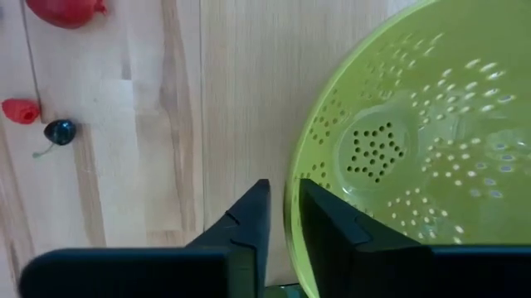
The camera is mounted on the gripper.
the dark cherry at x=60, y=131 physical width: 2.3 centimetres.
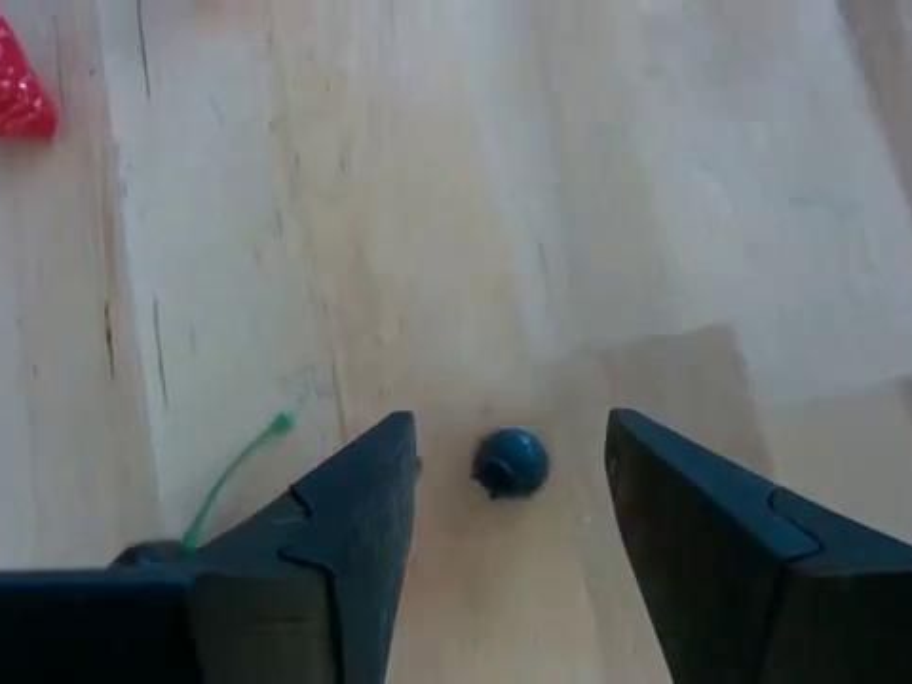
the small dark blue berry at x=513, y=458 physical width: 1.6 centimetres.
